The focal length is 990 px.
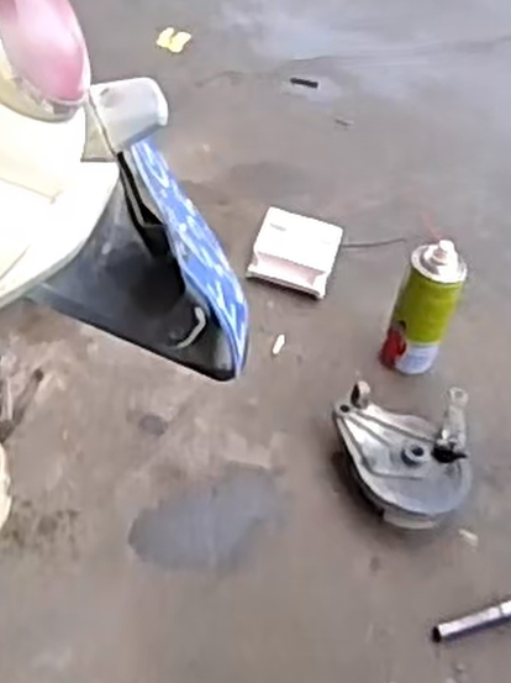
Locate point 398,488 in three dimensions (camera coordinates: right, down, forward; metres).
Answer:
(0.144, 0.146, 1.104)

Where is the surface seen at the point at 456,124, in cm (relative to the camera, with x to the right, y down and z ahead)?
(34.2, -37.1, 170.4)

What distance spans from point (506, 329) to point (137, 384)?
48.1 cm

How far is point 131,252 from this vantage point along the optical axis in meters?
0.645

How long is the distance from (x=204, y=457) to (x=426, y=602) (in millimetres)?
260

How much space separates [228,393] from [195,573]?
0.231 m

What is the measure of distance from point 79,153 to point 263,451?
0.611m

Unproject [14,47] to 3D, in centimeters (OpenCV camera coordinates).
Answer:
(-12.8, -15.6, 50.3)

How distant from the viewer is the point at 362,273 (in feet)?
4.426

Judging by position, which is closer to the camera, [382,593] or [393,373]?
[382,593]

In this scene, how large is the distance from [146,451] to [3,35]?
2.225ft

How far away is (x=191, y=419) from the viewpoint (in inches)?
45.37

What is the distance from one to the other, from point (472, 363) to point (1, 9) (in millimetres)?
895

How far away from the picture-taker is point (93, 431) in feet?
3.661

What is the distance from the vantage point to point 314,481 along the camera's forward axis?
1.127 m

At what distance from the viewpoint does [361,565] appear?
1.067m

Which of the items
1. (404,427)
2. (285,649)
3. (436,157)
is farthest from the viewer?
(436,157)

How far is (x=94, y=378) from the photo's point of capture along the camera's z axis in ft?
3.838

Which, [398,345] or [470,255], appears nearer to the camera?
[398,345]

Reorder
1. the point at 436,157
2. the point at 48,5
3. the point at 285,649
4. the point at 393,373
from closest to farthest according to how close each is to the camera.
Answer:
the point at 48,5 < the point at 285,649 < the point at 393,373 < the point at 436,157

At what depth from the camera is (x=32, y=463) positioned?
3.517 ft

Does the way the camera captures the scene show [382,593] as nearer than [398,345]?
Yes

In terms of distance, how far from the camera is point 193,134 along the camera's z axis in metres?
1.553
